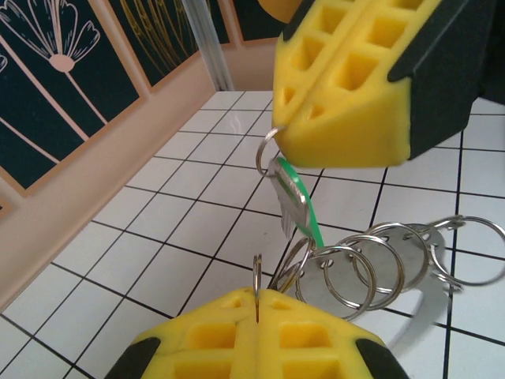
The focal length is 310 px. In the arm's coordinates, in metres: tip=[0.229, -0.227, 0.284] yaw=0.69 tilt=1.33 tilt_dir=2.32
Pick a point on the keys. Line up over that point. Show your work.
Keys: at (293, 197)
Where the gripper would land: below the picture
Gap right in the picture: about 0.018 m
Gap up in the picture: about 0.029 m
Picture right, in the arm's axes = (cos(yaw), sin(yaw)) = (cos(0.69), sin(0.69)) = (0.771, 0.637)
Picture up, in the arm's axes = (-sin(yaw), cos(yaw)) = (-0.637, 0.771)
Move = gap right * picture right + gap up * picture up = 0.018 * (0.771, 0.637) + 0.029 * (-0.637, 0.771) = (-0.005, 0.034) m
Goal = tip + move = (0.229, -0.227) + (-0.005, 0.034) = (0.224, -0.193) m
Distance to move = sqrt((-0.005)^2 + 0.034^2) = 0.034 m
Lined up before the move (within 0.02 m)? 0.034 >= 0.02, so no
